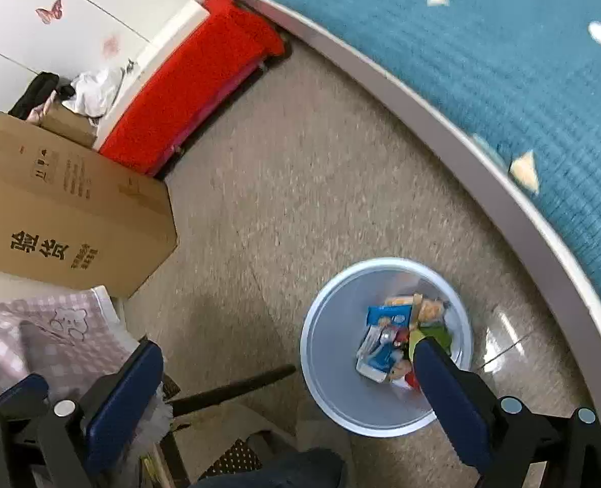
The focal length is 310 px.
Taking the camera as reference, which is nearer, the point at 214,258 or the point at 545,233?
the point at 545,233

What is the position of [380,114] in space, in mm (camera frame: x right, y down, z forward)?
(222, -356, 791)

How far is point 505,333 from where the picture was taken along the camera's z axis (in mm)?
508

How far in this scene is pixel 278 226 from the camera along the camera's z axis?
87.7 centimetres

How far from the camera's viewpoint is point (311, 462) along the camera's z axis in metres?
0.45

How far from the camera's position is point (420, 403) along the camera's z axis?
0.45 metres

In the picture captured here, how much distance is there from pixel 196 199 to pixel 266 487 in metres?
1.02

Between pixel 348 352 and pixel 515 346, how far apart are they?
1.126ft

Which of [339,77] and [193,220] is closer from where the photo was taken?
[339,77]

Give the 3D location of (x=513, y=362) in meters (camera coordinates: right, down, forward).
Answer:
(0.424, 0.229, 0.482)

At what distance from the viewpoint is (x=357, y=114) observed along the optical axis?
2.733ft

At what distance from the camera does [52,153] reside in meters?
0.77

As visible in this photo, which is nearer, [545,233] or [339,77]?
[545,233]

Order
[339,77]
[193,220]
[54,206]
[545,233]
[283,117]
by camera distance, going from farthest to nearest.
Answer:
[193,220]
[283,117]
[339,77]
[54,206]
[545,233]

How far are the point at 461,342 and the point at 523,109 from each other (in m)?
0.27

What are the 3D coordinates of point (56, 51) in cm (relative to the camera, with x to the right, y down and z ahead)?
(-102.0, -83.5, 82.2)

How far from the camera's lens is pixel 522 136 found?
207mm

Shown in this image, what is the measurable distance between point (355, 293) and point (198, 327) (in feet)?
2.12

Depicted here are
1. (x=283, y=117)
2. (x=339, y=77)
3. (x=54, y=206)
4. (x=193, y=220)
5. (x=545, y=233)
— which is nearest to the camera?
(x=545, y=233)

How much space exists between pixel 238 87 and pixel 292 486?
51.97 inches

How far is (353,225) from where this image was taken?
0.76 metres

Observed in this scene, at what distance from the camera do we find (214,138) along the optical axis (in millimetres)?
1163

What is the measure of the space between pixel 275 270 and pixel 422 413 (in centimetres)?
55.6
